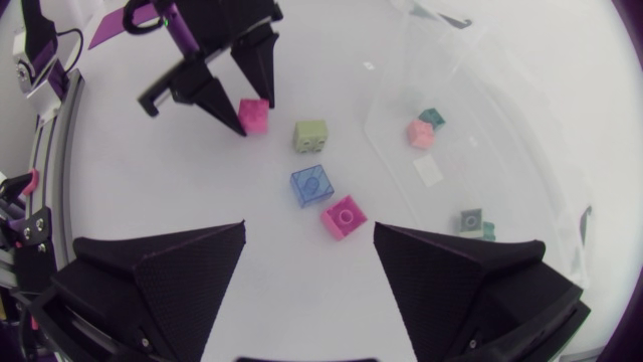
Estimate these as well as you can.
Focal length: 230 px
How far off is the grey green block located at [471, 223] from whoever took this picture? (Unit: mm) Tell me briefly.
Maybe 230 mm.

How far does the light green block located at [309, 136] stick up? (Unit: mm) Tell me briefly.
It's 32 mm tall.

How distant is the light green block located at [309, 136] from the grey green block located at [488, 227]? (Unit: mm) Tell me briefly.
The distance is about 260 mm.

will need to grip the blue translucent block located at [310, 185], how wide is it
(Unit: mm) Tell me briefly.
Just about 35 mm.

